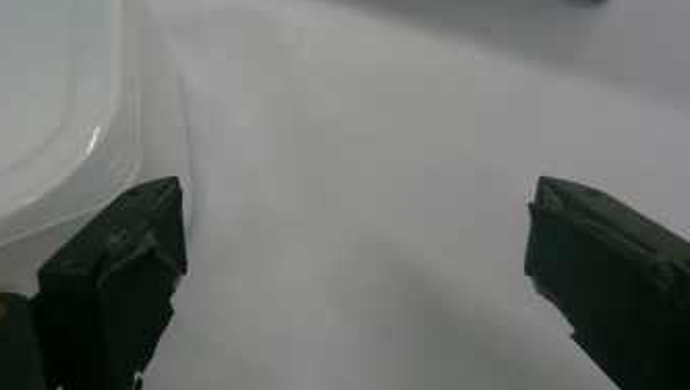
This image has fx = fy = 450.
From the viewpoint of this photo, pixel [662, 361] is 7 centimeters away.
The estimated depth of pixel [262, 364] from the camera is 14 centimeters.
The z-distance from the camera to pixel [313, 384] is 13 centimeters.
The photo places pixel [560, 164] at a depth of 16 centimeters.
